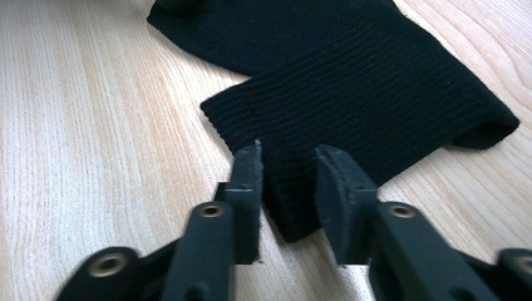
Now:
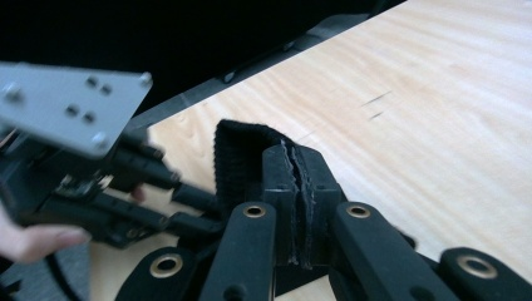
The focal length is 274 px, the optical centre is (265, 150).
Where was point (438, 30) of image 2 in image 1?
out of view
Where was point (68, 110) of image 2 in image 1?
out of view
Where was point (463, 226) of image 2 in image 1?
out of view
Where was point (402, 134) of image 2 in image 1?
out of view
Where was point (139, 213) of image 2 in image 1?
moved
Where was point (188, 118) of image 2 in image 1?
out of view
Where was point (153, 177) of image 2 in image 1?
moved
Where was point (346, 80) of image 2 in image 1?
out of view
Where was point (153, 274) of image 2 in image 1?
on the gripper
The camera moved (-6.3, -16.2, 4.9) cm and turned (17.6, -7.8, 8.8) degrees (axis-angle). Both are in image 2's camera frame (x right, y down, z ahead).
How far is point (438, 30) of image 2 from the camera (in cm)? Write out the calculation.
Same point in image 1: out of view, so can't triangulate
Depth by eye: about 35.7 cm
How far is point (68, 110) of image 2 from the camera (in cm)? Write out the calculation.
Same point in image 1: out of view, so can't triangulate
Depth by eye: about 13.2 cm
